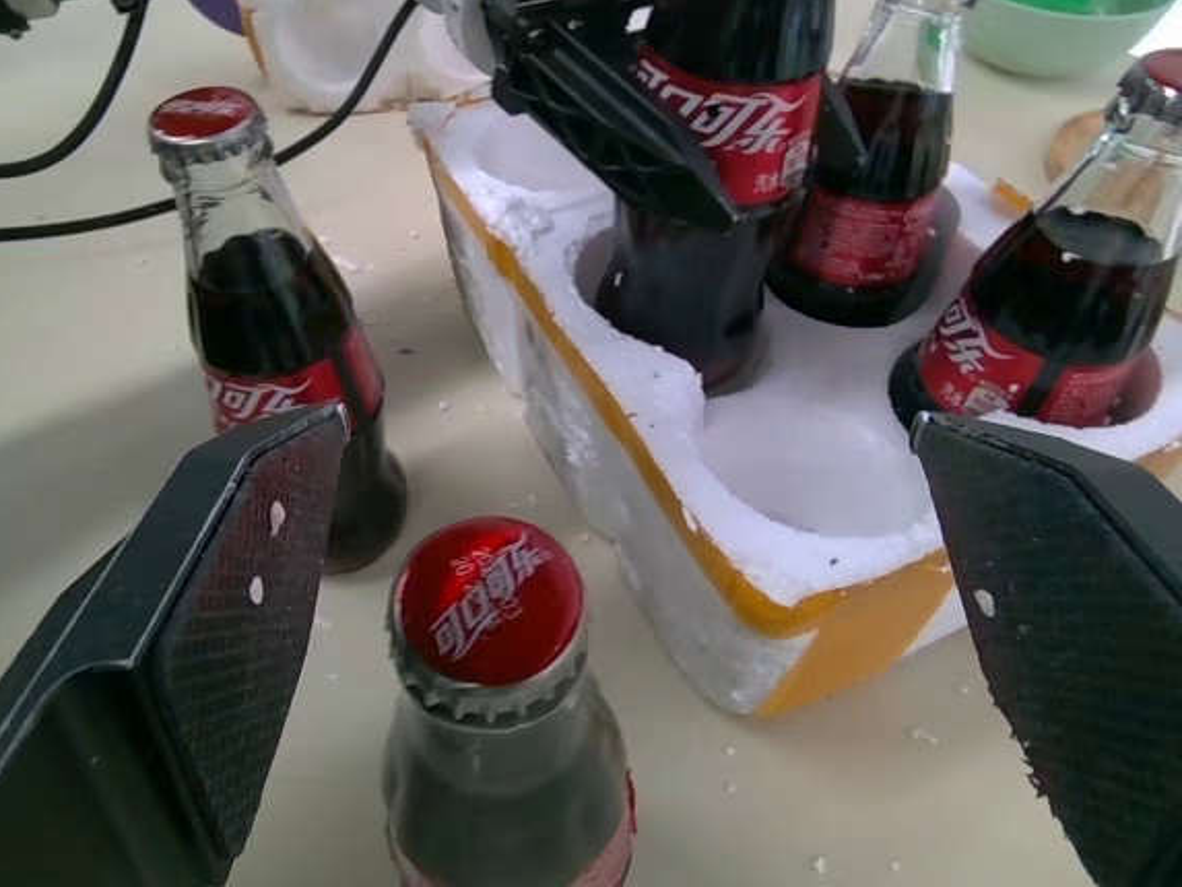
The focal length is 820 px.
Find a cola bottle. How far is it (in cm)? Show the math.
Location: (277, 331)
Edge pixels: (199, 349), (351, 309)
Size in pixels = sqrt((351 - 199)^2 + (349 - 309)^2) = 157 px
Actual size ≈ 4.6 cm
Distance = focal length * actual size / size in pixels = 820 * 4.6 / 157 = 24.0 cm
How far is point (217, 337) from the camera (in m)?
0.237
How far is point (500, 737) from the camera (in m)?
0.123
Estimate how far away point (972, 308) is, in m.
0.241
